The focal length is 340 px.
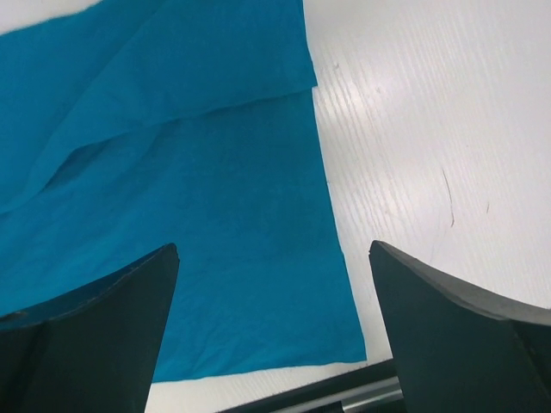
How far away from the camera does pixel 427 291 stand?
0.094m

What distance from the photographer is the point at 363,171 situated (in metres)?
0.259

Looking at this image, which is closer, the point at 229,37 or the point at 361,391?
the point at 229,37

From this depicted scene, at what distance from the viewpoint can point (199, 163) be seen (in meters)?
0.258

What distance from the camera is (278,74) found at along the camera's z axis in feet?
0.780

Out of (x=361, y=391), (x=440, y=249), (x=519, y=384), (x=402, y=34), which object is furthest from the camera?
(x=361, y=391)

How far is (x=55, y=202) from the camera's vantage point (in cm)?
27.0

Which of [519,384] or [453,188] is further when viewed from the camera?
[453,188]

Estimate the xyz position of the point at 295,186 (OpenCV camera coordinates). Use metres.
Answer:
(0.012, -0.020, 0.264)

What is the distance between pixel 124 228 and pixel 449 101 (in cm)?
27.3

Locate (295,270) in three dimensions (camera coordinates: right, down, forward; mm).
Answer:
(14, 50, 288)

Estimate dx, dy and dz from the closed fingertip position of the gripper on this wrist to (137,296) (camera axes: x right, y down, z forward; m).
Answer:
(-0.044, 0.009, -0.045)

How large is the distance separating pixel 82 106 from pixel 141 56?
0.057 m

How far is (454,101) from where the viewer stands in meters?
0.242

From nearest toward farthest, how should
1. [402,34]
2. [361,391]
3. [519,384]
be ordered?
[519,384], [402,34], [361,391]

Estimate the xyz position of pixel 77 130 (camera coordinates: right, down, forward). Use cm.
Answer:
(-15.0, -6.1, 24.4)

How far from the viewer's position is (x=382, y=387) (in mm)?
325

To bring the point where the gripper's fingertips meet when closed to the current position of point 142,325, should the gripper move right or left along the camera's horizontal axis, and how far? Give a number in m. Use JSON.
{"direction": "left", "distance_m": 0.043}

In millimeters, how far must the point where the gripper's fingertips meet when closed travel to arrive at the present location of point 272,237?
129

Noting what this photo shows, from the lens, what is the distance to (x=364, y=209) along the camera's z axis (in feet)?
0.879

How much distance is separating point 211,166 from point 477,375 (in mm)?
222

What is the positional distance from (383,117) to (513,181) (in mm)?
115

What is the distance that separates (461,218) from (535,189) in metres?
0.060

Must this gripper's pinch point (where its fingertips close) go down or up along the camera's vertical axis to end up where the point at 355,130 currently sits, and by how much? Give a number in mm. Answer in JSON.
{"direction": "up", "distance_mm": 78}

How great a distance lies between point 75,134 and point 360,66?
0.214 meters

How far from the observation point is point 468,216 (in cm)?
26.8

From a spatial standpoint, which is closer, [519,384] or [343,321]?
[519,384]
